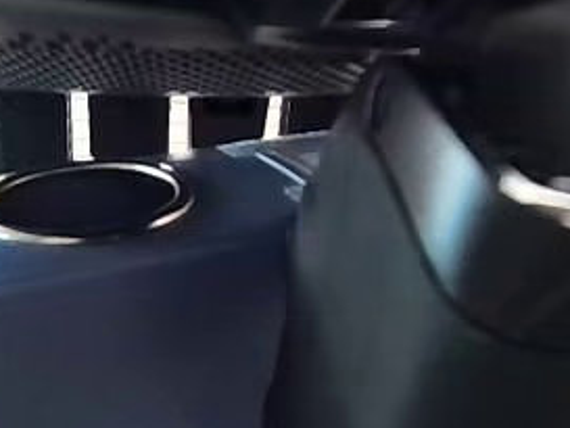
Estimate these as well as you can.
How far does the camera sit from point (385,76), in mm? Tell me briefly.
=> From the viewpoint of this photo, point (385,76) is 57 millimeters away.
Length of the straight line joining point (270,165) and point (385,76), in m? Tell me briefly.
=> Point (270,165) and point (385,76) sit about 0.036 meters from each other.
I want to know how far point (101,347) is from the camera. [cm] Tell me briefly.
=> The range from the camera to point (101,347) is 8.0 centimeters.
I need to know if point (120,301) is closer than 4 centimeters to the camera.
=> No
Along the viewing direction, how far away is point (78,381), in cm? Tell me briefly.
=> The estimated depth of point (78,381) from the camera is 8.1 centimeters.
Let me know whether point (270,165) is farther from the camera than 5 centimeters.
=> Yes
